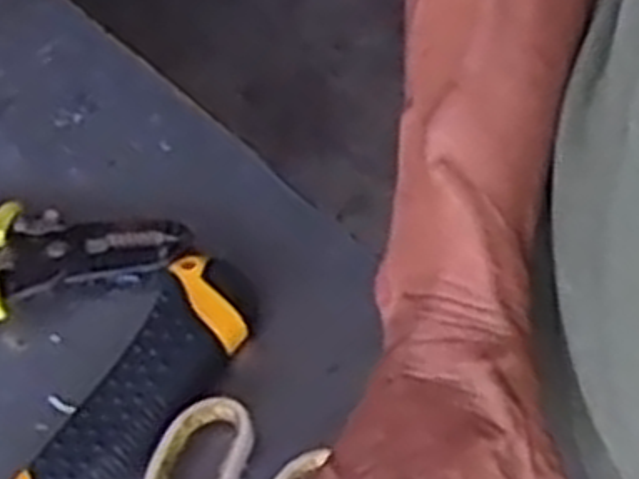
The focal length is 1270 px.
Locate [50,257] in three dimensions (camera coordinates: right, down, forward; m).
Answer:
(-0.112, 0.007, 0.550)

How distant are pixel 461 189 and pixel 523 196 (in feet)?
0.073

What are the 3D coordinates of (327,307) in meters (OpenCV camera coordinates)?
(0.004, 0.028, 0.532)

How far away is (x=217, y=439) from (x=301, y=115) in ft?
3.599

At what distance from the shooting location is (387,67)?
62.34 inches

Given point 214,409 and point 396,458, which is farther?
point 214,409

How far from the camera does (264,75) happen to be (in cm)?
160.6

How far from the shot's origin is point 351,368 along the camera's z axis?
1.699 feet

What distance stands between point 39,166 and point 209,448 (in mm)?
168

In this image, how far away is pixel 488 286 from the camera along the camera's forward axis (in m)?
0.372

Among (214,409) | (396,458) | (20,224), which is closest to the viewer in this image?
(396,458)

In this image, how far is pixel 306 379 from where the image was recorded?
515mm

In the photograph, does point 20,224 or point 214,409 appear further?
point 20,224

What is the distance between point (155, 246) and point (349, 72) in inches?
42.11

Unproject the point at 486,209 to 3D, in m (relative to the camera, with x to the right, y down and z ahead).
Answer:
(0.050, -0.009, 0.375)

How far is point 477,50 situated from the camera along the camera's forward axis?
1.251 feet

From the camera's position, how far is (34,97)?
0.614 meters

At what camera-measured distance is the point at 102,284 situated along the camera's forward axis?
550 millimetres

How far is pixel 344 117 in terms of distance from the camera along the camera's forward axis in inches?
61.75

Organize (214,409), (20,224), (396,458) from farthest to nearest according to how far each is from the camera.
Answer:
(20,224) > (214,409) > (396,458)

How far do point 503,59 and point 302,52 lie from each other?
4.112 feet

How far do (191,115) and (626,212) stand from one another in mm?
321
